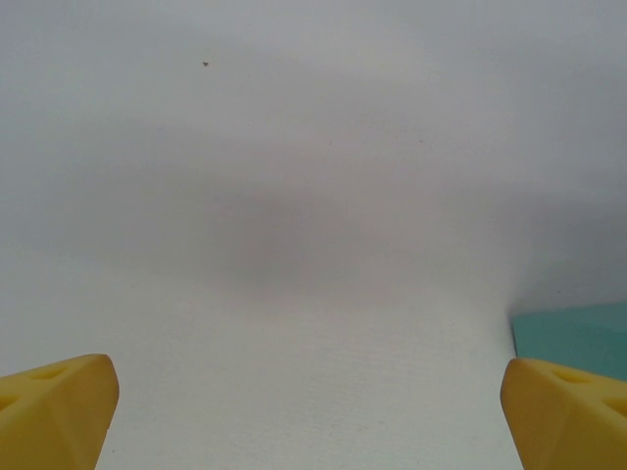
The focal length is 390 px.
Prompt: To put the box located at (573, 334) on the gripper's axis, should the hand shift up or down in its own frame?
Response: down

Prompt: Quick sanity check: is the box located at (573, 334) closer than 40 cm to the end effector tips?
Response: yes

